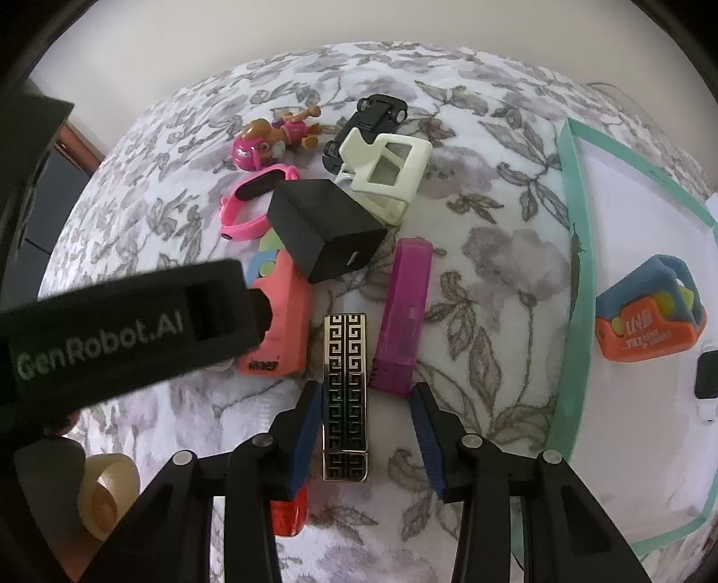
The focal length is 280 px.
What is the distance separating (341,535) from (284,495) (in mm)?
86

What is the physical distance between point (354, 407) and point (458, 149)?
0.605 feet

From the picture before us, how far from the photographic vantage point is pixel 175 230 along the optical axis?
0.194 m

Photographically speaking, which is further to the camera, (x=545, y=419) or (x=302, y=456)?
(x=545, y=419)

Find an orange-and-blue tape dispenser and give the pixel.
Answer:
[646,314]

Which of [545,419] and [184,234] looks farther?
[184,234]

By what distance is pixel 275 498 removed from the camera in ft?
0.201

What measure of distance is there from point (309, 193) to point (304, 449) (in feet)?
0.370

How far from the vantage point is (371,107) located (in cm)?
15.4

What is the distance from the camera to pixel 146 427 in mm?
147

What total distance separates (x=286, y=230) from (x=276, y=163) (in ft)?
0.306

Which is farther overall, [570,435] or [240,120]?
[240,120]

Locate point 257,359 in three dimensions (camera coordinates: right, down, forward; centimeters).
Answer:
(-5.2, 2.1, 12.7)

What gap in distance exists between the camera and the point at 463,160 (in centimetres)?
16.3

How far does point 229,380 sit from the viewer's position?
0.147 meters

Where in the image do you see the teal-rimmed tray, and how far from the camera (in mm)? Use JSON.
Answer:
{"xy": [583, 314], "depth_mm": 105}

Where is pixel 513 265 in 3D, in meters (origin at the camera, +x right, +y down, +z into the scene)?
(0.084, -0.028, 0.138)

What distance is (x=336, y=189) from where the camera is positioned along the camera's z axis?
13.9 cm

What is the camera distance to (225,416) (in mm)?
141

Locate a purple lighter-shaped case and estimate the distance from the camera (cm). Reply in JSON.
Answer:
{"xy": [404, 310], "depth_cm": 13.3}

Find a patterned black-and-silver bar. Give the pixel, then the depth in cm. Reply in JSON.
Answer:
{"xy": [345, 395], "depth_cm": 11.7}
